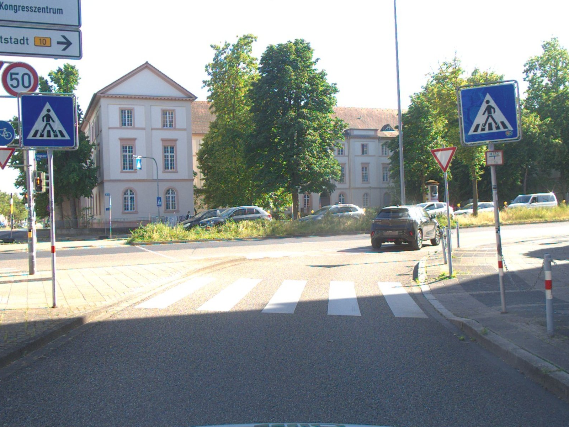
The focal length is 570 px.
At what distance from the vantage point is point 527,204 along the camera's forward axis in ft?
158

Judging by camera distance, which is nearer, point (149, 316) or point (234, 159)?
point (149, 316)

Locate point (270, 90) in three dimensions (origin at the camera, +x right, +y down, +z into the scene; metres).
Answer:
(-1.25, -10.46, 51.21)

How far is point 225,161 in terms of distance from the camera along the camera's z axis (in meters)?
60.9

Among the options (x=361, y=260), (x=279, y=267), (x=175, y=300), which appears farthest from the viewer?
(x=361, y=260)

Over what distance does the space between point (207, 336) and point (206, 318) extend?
1135 millimetres

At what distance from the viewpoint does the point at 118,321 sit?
7.85 meters

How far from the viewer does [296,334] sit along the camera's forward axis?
7.25m

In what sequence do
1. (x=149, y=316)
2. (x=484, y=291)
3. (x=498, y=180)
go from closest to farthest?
(x=149, y=316) < (x=484, y=291) < (x=498, y=180)

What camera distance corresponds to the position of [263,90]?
50.8 meters

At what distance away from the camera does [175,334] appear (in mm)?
7069

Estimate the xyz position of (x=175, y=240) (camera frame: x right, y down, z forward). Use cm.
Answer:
(-503, 117, 2627)

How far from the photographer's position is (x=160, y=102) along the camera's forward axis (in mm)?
56855

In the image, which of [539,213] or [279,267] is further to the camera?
[539,213]

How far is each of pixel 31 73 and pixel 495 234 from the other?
24.2 m

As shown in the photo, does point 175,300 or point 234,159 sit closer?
point 175,300

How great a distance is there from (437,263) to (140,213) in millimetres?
45194

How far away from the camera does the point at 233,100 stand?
5801cm

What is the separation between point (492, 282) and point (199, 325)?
656 cm

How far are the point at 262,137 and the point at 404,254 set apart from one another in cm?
3312

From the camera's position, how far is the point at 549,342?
20.5ft

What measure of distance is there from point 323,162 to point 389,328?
4379cm

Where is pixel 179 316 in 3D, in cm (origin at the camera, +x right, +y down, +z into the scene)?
(-151, 141, 826)
